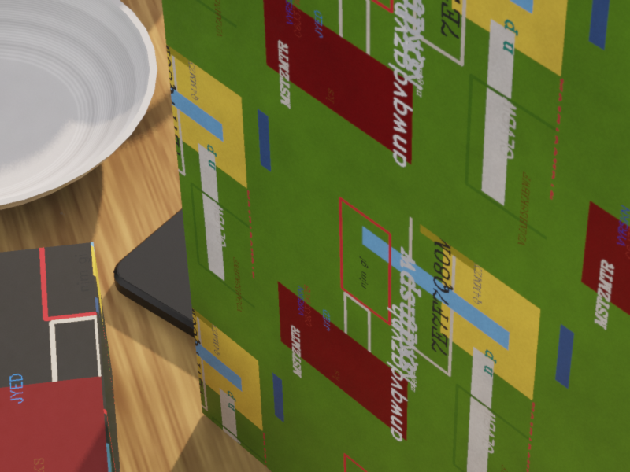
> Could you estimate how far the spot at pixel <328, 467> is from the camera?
67.0cm
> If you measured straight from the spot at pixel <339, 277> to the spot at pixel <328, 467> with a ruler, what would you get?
9.9cm
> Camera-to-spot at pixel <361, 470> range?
65.2cm
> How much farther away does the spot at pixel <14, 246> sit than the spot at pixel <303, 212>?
19.8cm
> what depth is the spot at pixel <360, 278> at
58.6cm
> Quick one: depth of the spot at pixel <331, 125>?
55.3cm
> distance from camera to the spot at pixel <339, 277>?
59.6cm
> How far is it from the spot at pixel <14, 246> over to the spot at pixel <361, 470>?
20.6cm
